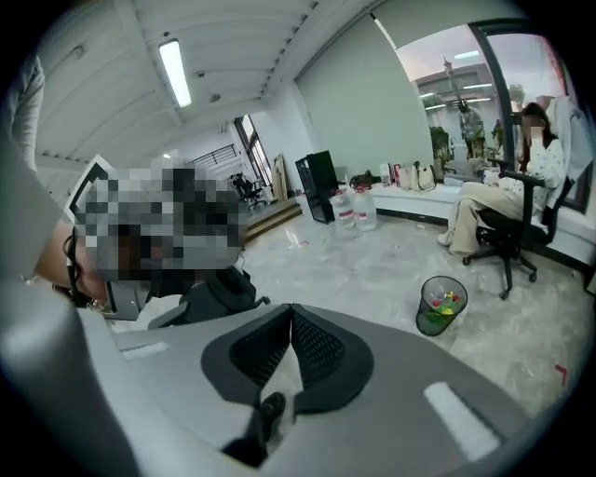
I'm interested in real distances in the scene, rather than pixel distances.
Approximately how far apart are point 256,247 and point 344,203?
159.7 cm

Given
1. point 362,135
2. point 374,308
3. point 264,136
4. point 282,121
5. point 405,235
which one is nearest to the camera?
point 374,308

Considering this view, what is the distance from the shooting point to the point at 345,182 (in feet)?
6.907

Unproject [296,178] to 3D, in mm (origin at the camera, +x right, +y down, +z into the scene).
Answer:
(52, -1429, 3324)

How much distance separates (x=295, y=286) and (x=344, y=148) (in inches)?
83.97

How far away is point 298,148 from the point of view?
262.9 centimetres

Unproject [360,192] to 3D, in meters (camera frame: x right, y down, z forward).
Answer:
(0.758, -0.498, 1.473)

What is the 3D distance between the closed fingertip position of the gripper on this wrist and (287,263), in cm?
156.7

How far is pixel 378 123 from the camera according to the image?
4.259 ft

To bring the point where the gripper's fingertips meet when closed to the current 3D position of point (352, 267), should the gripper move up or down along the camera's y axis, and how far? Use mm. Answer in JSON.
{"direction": "down", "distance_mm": 237}

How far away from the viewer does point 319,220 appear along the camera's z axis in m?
2.303

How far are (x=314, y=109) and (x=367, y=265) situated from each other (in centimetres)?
258.5

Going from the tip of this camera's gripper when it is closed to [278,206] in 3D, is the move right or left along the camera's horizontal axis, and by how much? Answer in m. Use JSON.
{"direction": "left", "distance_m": 0.393}

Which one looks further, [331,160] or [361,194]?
[331,160]

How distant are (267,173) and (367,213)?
5.010m

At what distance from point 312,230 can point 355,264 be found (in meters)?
1.063

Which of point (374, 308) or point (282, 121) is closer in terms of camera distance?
point (374, 308)

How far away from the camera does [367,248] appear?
4.393 ft

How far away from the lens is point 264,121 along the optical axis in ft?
10.010

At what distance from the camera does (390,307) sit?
74.5cm

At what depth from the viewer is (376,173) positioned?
1731mm

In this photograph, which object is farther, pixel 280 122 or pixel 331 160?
pixel 280 122

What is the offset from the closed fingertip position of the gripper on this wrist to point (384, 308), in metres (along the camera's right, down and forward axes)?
(0.590, 0.422, 0.653)

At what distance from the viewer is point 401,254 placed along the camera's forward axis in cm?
106.9

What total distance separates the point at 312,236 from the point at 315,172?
0.908 metres

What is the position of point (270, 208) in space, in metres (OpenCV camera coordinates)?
(-0.648, -0.748, 3.704)

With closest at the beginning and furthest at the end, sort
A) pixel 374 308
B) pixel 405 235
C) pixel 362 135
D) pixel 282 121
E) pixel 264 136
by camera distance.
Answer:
pixel 374 308 < pixel 405 235 < pixel 362 135 < pixel 282 121 < pixel 264 136
